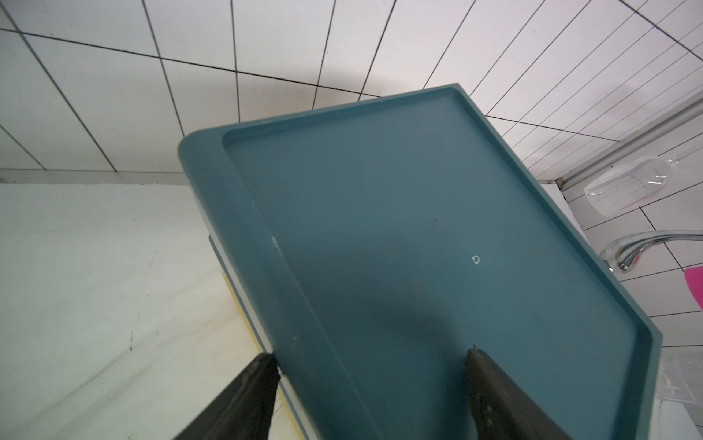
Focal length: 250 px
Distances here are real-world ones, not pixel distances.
line length the spot at pixel <124, 334> to the spot at pixel <430, 127> - 30.9 cm
the spot at pixel <547, 289> distance to camera - 13.0 cm
closest between the spot at pixel <430, 127> and the spot at pixel <256, 157> - the spot at pixel <256, 157>
direct distance the spot at pixel <387, 373>–the spot at pixel <276, 344> - 3.5 cm
the spot at pixel <387, 373> z-depth - 7.7 cm
